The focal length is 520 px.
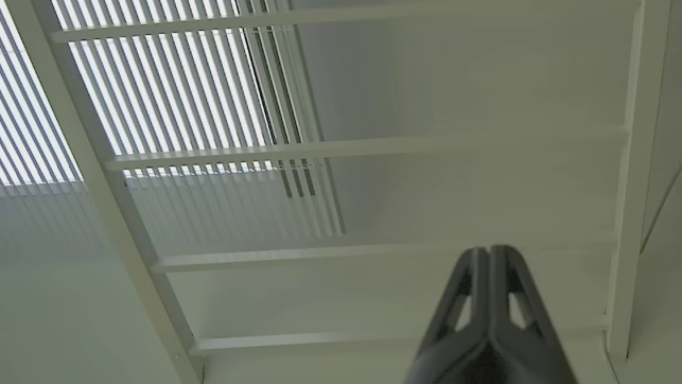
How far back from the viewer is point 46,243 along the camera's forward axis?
1371 millimetres

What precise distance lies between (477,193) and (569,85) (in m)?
0.283

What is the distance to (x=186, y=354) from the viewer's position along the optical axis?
1111 mm

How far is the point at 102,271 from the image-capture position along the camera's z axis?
1289 millimetres

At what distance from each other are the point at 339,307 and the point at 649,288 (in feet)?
2.072

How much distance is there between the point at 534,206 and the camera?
1.028m

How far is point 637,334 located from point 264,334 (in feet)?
2.441

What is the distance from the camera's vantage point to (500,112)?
0.984 m

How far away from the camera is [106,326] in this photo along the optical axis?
1.240m

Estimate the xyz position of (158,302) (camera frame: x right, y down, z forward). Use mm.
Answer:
(-329, 209, 1058)

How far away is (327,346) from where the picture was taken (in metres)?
1.083

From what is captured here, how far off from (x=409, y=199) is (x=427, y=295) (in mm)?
199

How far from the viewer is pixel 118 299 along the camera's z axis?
1.254 metres

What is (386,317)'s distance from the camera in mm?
1027

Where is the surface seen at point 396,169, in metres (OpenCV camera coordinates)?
(0.111, -0.044, 1.053)

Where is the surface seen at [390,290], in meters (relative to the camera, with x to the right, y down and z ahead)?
(0.100, 0.199, 1.042)
